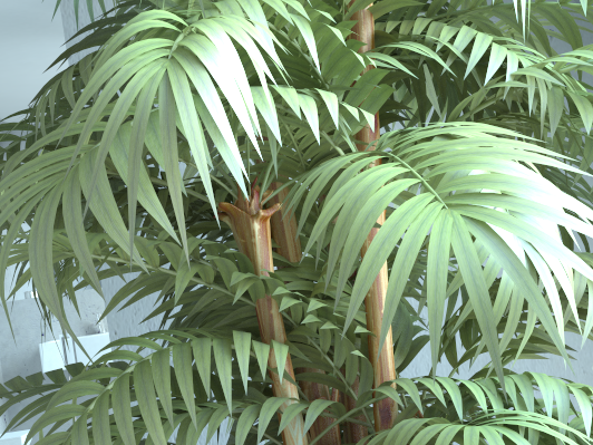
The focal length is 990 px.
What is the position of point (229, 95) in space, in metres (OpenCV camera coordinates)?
(-0.04, -0.07, 0.55)

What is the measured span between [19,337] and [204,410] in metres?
1.25

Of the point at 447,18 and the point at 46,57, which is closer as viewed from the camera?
the point at 447,18

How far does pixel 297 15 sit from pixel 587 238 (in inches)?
56.3

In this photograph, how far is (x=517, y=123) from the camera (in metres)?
1.03

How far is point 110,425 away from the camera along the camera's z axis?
34.3 inches

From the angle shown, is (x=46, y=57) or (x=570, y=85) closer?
(x=570, y=85)

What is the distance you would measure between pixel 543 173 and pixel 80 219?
22.2 inches

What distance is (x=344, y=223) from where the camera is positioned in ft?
1.90

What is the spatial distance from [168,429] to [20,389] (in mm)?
251

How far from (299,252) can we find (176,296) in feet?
0.75

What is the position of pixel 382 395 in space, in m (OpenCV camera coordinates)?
(0.08, 0.16, 0.91)

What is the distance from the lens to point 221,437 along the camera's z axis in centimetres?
201

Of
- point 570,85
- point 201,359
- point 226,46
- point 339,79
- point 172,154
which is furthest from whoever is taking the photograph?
point 570,85

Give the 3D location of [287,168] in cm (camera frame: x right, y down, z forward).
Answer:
(-1, -5, 98)

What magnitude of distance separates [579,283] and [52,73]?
145 cm

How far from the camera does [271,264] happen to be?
3.02 feet

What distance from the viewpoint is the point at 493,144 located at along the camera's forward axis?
607mm

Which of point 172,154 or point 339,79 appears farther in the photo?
point 339,79

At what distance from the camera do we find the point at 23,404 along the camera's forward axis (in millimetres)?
2018

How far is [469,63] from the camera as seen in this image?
874 millimetres

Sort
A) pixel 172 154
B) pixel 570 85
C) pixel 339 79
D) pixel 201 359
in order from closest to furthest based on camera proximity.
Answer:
pixel 172 154
pixel 201 359
pixel 339 79
pixel 570 85

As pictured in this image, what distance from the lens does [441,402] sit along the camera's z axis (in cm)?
81
